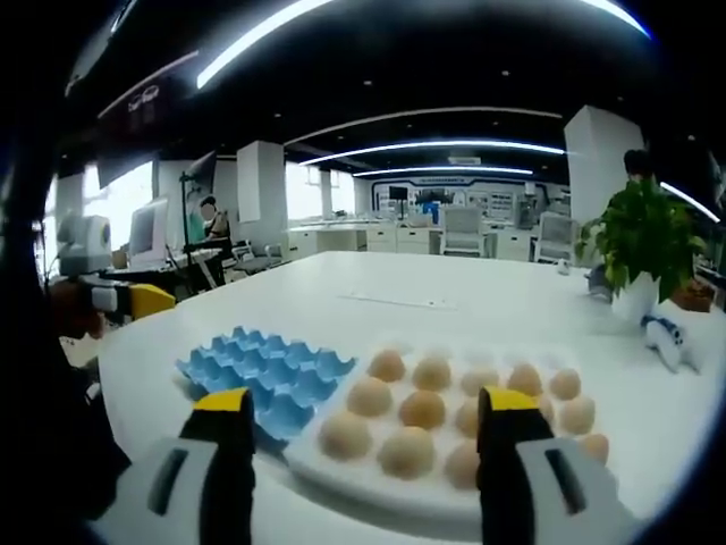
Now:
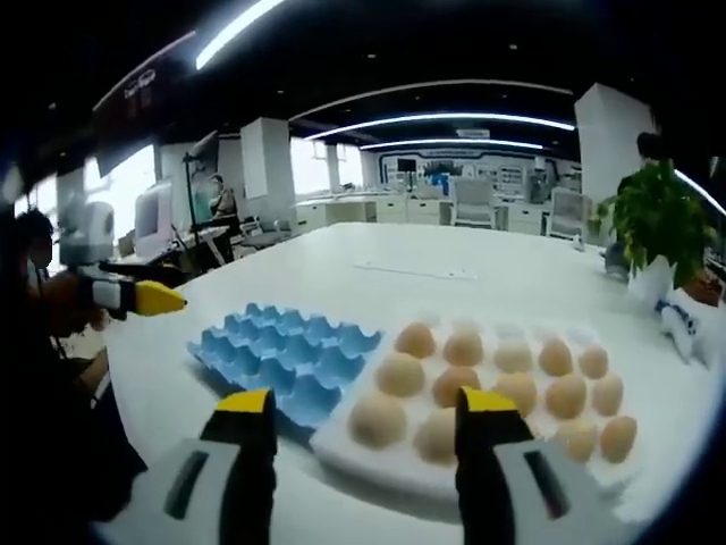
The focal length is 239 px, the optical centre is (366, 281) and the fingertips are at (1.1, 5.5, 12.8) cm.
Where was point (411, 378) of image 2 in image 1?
[379, 400]
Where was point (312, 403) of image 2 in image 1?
[287, 419]
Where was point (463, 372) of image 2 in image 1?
[429, 396]
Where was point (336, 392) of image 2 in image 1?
[309, 410]
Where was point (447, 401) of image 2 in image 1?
[411, 420]
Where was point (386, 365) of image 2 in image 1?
[357, 388]
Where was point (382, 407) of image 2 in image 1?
[350, 425]
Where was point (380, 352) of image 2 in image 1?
[353, 376]
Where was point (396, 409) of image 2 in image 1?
[363, 427]
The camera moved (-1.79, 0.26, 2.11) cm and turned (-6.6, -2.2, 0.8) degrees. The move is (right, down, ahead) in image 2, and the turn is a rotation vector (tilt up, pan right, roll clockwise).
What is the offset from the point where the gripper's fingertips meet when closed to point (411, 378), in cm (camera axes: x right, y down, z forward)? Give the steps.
Match in image 1: (379, 400)
Lens distortion: too large to triangulate
Depth by eye ≈ 18.7 cm
Right of the camera ≈ 3.8 cm
Down from the camera ≈ 8.2 cm
From the fingertips = (right, down, depth) - fingertips = (3.8, 8.2, 18.7) - (1.1, 5.5, 12.8) = (2.7, 2.7, 5.9) cm
Would the fingertips close on that exact spot? no
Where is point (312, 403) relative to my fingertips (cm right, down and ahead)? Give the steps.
Match in image 1: (287, 419)
Lens distortion: too large to triangulate
Depth by eye ≈ 19.4 cm
Right of the camera ≈ -4.9 cm
Down from the camera ≈ 11.2 cm
From the fingertips = (right, down, depth) - fingertips = (-4.9, 11.2, 19.4) - (1.1, 5.5, 12.8) = (-6.0, 5.7, 6.6) cm
Would the fingertips close on that exact spot? no
